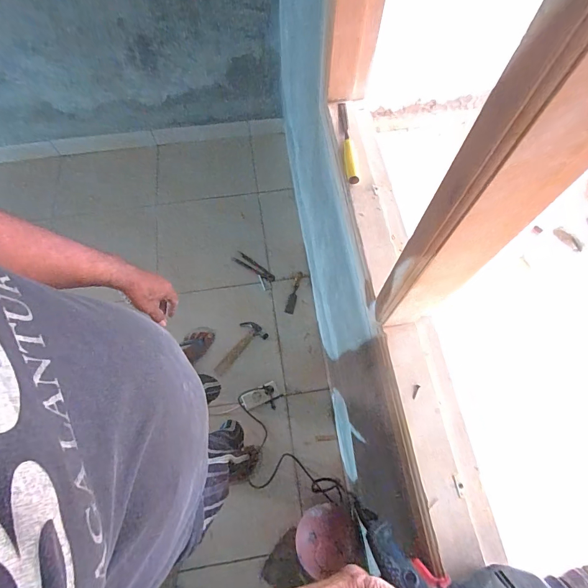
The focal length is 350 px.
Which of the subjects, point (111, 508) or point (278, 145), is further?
point (278, 145)

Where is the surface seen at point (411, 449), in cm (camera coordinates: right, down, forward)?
(18.1, 23.9, 54.3)

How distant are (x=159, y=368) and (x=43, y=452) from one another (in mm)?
157

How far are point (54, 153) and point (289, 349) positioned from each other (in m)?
1.622

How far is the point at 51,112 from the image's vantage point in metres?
1.689

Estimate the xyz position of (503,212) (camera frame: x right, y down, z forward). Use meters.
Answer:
(0.188, -0.073, 0.317)

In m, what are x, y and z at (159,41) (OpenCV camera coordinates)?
(-0.571, -1.072, 1.495)

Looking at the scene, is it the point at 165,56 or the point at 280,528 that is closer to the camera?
the point at 280,528

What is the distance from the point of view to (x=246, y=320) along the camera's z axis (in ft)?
4.928

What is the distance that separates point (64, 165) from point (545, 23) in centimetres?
223.2

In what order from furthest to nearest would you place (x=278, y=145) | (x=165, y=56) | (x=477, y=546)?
(x=278, y=145), (x=165, y=56), (x=477, y=546)

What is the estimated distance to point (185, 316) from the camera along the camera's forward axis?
1.516 m

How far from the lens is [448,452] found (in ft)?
1.759

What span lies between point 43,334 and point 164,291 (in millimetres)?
402

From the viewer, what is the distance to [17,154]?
1819 millimetres

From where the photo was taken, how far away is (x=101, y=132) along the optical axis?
1.803 meters

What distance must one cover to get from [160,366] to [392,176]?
2343 mm

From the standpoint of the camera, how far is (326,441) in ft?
4.270

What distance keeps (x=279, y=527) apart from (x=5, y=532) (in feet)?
4.087

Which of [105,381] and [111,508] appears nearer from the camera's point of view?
[111,508]

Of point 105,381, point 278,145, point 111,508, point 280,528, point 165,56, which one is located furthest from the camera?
point 278,145

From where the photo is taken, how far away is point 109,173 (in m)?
1.911

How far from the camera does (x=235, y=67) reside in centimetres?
164.6
